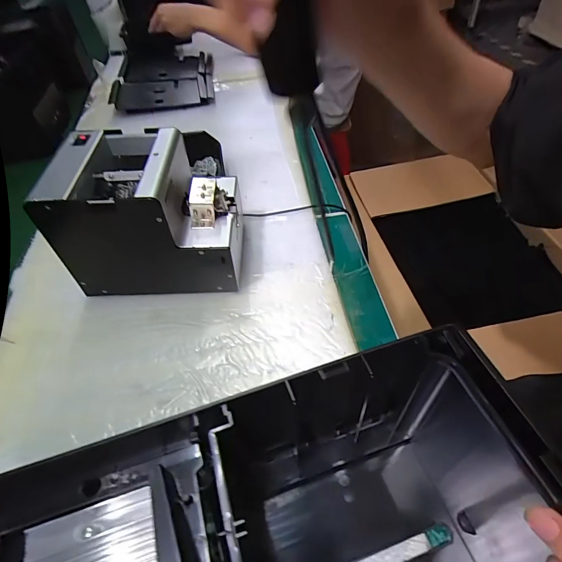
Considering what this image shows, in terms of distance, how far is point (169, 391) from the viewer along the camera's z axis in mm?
360

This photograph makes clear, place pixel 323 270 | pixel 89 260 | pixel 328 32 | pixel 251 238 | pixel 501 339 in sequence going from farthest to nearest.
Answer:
pixel 501 339
pixel 251 238
pixel 323 270
pixel 89 260
pixel 328 32

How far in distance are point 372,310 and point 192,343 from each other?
20.4cm

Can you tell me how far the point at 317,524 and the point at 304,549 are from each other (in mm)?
19

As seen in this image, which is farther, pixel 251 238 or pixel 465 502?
pixel 251 238

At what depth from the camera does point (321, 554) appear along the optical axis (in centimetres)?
26.9

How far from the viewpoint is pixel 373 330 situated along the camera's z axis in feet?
1.32

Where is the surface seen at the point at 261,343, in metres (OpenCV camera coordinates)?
(-0.020, 0.066, 0.390)

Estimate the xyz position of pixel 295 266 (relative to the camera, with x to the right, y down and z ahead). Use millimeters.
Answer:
(17, -17, 455)

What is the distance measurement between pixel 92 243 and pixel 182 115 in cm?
47.1

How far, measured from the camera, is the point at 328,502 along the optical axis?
0.29m

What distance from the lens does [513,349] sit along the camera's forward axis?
74.7 cm

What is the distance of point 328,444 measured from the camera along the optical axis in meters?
0.31

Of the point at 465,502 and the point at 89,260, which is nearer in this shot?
the point at 465,502

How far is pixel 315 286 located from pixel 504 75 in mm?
260

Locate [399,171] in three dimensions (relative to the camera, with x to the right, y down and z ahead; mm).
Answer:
(368, -340, 1148)

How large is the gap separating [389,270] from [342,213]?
435 mm

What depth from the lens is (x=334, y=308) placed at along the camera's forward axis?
0.41 m

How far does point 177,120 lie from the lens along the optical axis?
746 mm

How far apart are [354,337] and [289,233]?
171mm

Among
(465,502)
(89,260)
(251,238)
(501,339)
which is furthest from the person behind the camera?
(501,339)

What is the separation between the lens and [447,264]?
3.032ft

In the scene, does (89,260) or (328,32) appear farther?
(89,260)
